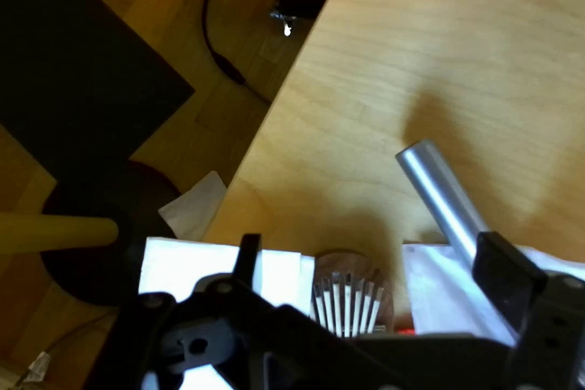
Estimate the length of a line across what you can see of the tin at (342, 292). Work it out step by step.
True size ≈ 4.0 cm
Endpoints: (312, 291), (390, 296)
Size in pixels = √((390 − 312)² + (296 − 291)²) = 78 px
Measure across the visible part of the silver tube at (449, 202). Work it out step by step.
True size ≈ 2.0 cm
Endpoints: (432, 213), (465, 192)
Size in pixels = √((465 − 432)² + (213 − 192)²) = 39 px
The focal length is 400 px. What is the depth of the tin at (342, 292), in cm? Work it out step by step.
Distance = focal length × true size ÷ size in pixels = 400 × 4.0 ÷ 78 = 20.5 cm
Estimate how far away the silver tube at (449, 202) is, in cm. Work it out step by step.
Distance = focal length × true size ÷ size in pixels = 400 × 2.0 ÷ 39 = 20.5 cm
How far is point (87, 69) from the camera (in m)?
0.998
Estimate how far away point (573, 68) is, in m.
0.228
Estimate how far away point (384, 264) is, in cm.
21.9
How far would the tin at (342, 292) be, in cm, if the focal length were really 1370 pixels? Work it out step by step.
Distance = focal length × true size ÷ size in pixels = 1370 × 4.0 ÷ 78 = 70.3 cm
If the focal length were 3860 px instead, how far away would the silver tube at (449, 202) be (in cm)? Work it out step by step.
Distance = focal length × true size ÷ size in pixels = 3860 × 2.0 ÷ 39 = 197.9 cm
